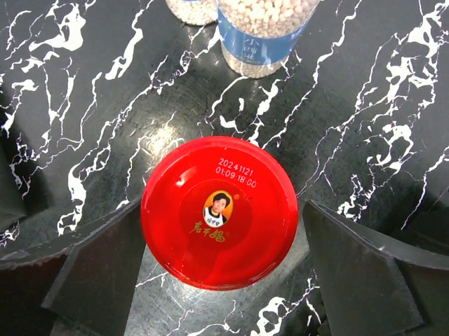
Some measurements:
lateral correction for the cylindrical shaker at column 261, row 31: Right.
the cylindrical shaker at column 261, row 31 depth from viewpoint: 14.4 centimetres.
